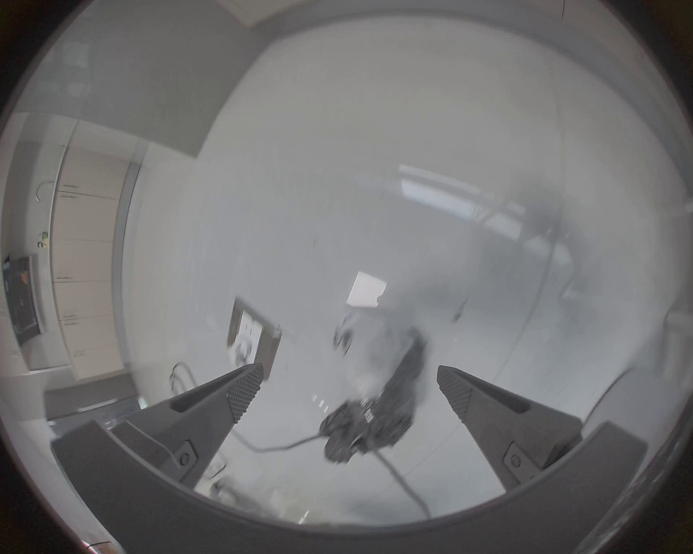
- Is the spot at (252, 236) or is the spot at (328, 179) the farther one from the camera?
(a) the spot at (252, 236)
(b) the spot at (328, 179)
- a
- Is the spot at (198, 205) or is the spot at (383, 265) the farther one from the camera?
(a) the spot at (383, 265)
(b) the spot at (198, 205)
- b
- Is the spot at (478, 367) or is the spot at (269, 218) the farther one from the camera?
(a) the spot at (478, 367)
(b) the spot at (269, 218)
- b
